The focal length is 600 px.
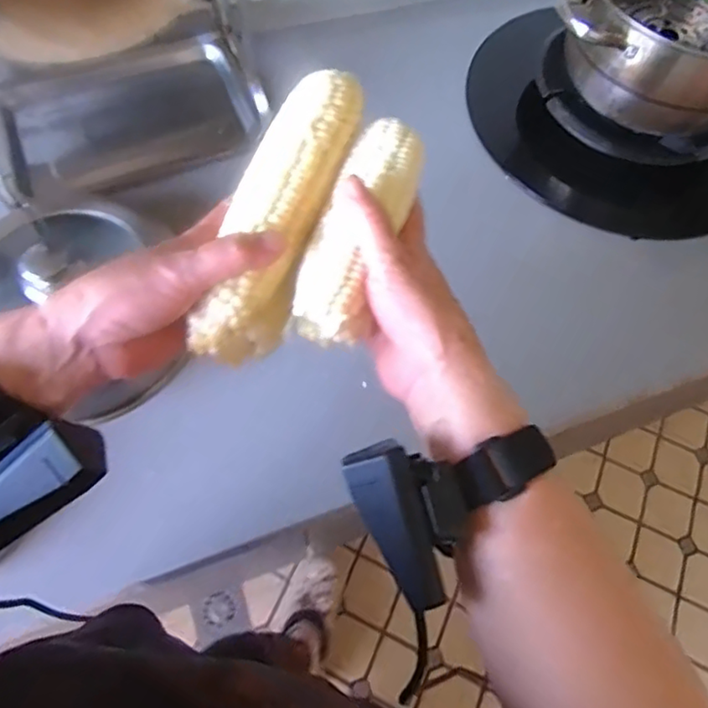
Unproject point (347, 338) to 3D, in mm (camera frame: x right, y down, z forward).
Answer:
(-3, -11, 353)

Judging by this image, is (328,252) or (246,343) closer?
(328,252)

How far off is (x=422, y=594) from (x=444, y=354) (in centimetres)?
10.6

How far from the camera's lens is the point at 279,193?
0.32 m

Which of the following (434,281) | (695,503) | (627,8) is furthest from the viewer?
(695,503)

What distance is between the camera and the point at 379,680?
1.25 m

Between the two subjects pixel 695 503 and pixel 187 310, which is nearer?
pixel 187 310

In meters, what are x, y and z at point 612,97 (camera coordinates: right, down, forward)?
(0.308, -0.307, 0.673)

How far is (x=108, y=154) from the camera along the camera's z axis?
93.6cm

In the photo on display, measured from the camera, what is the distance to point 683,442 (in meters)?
1.43

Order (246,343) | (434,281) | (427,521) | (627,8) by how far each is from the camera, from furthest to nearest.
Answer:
(627,8)
(246,343)
(434,281)
(427,521)

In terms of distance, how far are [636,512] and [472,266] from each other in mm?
803

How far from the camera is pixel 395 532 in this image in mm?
277

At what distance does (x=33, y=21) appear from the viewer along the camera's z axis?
641mm

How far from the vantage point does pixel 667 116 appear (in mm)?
695

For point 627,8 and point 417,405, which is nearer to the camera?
point 417,405

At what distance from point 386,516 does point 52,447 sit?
154 millimetres

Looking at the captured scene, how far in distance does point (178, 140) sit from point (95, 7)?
34.0 cm

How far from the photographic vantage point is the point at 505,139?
32.94 inches

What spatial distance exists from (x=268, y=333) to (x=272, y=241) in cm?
7.1

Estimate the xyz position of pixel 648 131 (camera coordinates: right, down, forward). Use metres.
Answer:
(0.369, -0.280, 0.713)

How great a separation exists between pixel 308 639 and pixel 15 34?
3.470ft

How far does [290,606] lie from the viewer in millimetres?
1241
